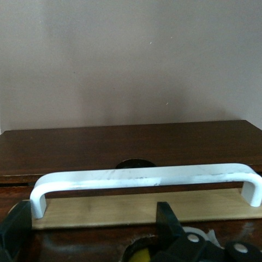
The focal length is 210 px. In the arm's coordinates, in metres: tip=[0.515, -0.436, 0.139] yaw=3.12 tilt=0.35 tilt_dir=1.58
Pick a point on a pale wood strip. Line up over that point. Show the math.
Pale wood strip: at (148, 207)
Going straight down, the gripper lands at: (93, 198)
Offset right in the image ≈ 0.042 m
Offset up in the image ≈ 0.011 m, ignoring height (the point only appears below the landing spot because of the viewpoint)
Image right, in the arm's axes = (cos(yaw), sin(yaw)) = (cos(3.12), sin(3.12)) = (-1.000, 0.022)
Image up, in the arm's axes = (-sin(yaw), cos(yaw)) = (-0.022, -1.000)
Move = offset right × image right + offset up × image up = 0.042 × (-1.000, 0.022) + 0.011 × (-0.022, -1.000) = (-0.042, -0.010) m
New position = tip + move = (0.515, -0.436) + (-0.042, -0.010) = (0.473, -0.446) m
Distance to move = √((-0.042)² + (-0.010)²) = 0.043 m
Lined up before moving (within 0.02 m)? 0.043 ≥ 0.02, so no
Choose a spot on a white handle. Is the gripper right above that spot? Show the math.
White handle: at (148, 177)
Going straight down, the gripper lands at: (93, 198)
Offset right in the image ≈ 0.038 m
Offset up in the image ≈ 0.043 m
Image right, in the arm's axes = (cos(yaw), sin(yaw)) = (cos(3.12), sin(3.12)) = (-1.000, 0.022)
Image up, in the arm's axes = (-sin(yaw), cos(yaw)) = (-0.022, -1.000)
Move = offset right × image right + offset up × image up = 0.038 × (-1.000, 0.022) + 0.043 × (-0.022, -1.000) = (-0.039, -0.042) m
New position = tip + move = (0.515, -0.436) + (-0.039, -0.042) = (0.476, -0.478) m
Distance to move = √((-0.039)² + (-0.042)²) = 0.057 m
Lined up (within 0.02 m)? 0.057 ≥ 0.02, so no
